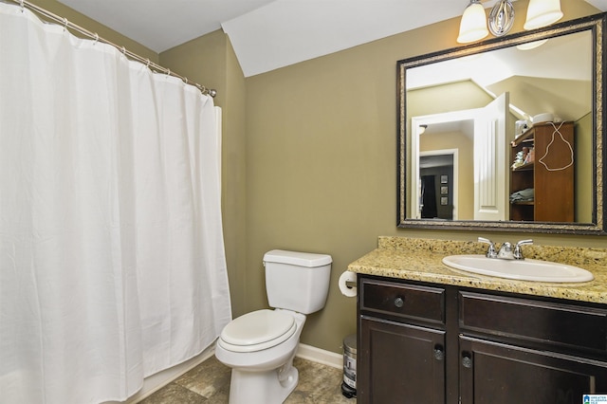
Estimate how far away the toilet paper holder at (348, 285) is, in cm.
140.2
